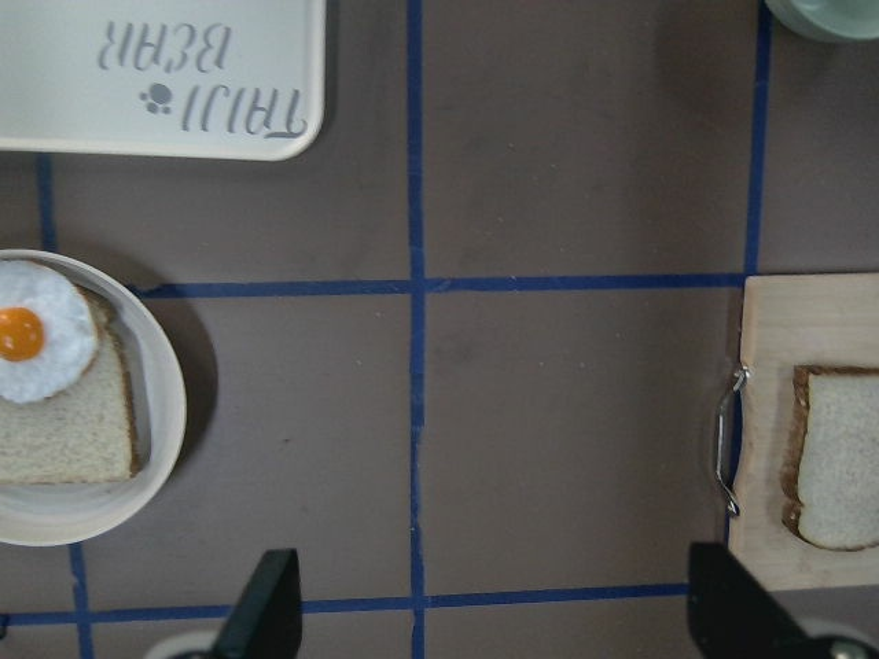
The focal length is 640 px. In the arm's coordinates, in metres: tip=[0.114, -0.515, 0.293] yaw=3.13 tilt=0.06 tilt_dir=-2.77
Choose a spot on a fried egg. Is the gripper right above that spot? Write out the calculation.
Fried egg: at (47, 326)
Spot straight below the gripper: (436, 375)
Error right in the picture ~ -0.249 m
Error up in the picture ~ 0.044 m
Picture right, in the arm's axes = (cos(yaw), sin(yaw)) = (cos(3.13), sin(3.13)) = (-1.000, 0.012)
Picture up, in the arm's axes = (-sin(yaw), cos(yaw)) = (-0.012, -1.000)
Move = error right * picture right + error up * picture up = -0.249 * (-1.000, 0.012) + 0.044 * (-0.012, -1.000) = (0.248, -0.047) m
New position = tip + move = (0.114, -0.515) + (0.248, -0.047) = (0.362, -0.562) m
Distance to move = sqrt(0.248**2 + (-0.047)**2) = 0.252 m
Lined up (within 0.02 m)? 0.252 >= 0.02, so no
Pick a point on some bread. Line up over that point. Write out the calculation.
Bread: at (831, 466)
Spot straight below the gripper: (436, 375)
Error right in the picture ~ 0.282 m
Error up in the picture ~ -0.072 m
Picture right, in the arm's axes = (cos(yaw), sin(yaw)) = (cos(3.13), sin(3.13)) = (-1.000, 0.012)
Picture up, in the arm's axes = (-sin(yaw), cos(yaw)) = (-0.012, -1.000)
Move = error right * picture right + error up * picture up = 0.282 * (-1.000, 0.012) + (-0.072) * (-0.012, -1.000) = (-0.281, 0.075) m
New position = tip + move = (0.114, -0.515) + (-0.281, 0.075) = (-0.167, -0.440) m
Distance to move = sqrt((-0.281)**2 + 0.075**2) = 0.291 m
Lined up before moving (within 0.02 m)? 0.291 >= 0.02, so no
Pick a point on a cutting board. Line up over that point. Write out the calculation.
Cutting board: at (801, 319)
Spot straight below the gripper: (436, 375)
Error right in the picture ~ 0.259 m
Error up in the picture ~ 0.035 m
Picture right, in the arm's axes = (cos(yaw), sin(yaw)) = (cos(3.13), sin(3.13)) = (-1.000, 0.012)
Picture up, in the arm's axes = (-sin(yaw), cos(yaw)) = (-0.012, -1.000)
Move = error right * picture right + error up * picture up = 0.259 * (-1.000, 0.012) + 0.035 * (-0.012, -1.000) = (-0.259, -0.032) m
New position = tip + move = (0.114, -0.515) + (-0.259, -0.032) = (-0.145, -0.547) m
Distance to move = sqrt((-0.259)**2 + (-0.032)**2) = 0.261 m
Lined up before moving (within 0.02 m)? 0.261 >= 0.02, so no
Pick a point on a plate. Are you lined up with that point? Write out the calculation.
Plate: at (44, 515)
Spot straight below the gripper: (436, 375)
Error right in the picture ~ -0.276 m
Error up in the picture ~ -0.090 m
Picture right, in the arm's axes = (cos(yaw), sin(yaw)) = (cos(3.13), sin(3.13)) = (-1.000, 0.012)
Picture up, in the arm's axes = (-sin(yaw), cos(yaw)) = (-0.012, -1.000)
Move = error right * picture right + error up * picture up = -0.276 * (-1.000, 0.012) + (-0.090) * (-0.012, -1.000) = (0.277, 0.087) m
New position = tip + move = (0.114, -0.515) + (0.277, 0.087) = (0.391, -0.428) m
Distance to move = sqrt(0.277**2 + 0.087**2) = 0.290 m
Lined up (within 0.02 m)? 0.290 >= 0.02, so no
